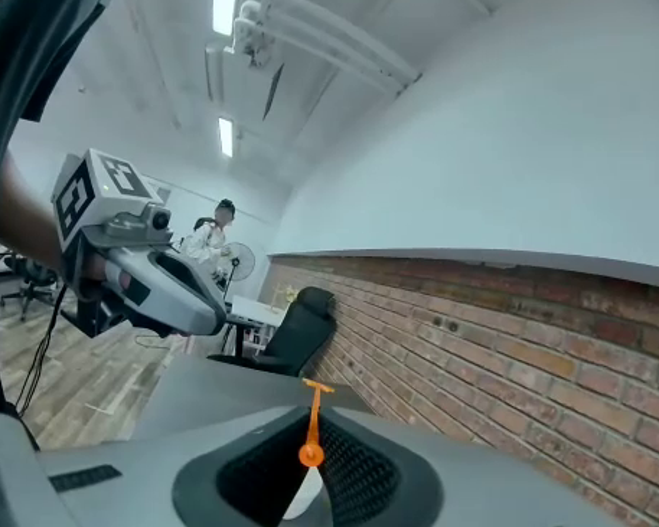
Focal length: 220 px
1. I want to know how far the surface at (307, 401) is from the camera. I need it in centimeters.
About 68.7 centimeters
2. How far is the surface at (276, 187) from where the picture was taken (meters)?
About 4.437 meters
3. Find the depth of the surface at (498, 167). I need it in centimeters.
About 57.5 centimeters
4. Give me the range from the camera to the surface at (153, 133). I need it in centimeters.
About 354.5 centimeters
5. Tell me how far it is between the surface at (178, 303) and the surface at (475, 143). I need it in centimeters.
About 97.7 centimeters
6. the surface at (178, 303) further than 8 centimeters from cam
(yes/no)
Yes
